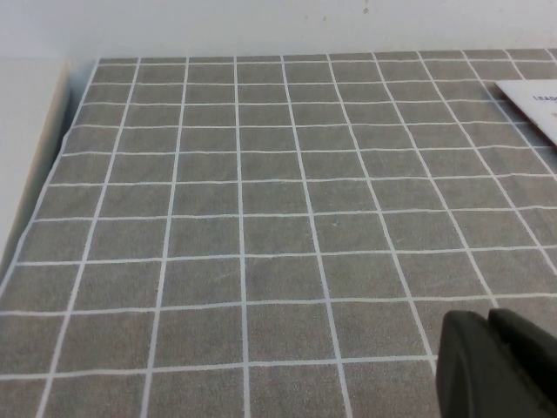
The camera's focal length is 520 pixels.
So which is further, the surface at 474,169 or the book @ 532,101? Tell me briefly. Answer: The farther one is the book @ 532,101.
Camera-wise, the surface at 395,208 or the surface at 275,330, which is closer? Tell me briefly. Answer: The closer one is the surface at 275,330.
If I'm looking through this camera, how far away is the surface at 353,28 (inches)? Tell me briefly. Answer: 22.2 inches, roughly.
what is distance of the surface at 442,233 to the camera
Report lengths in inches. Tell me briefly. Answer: About 14.2 inches.
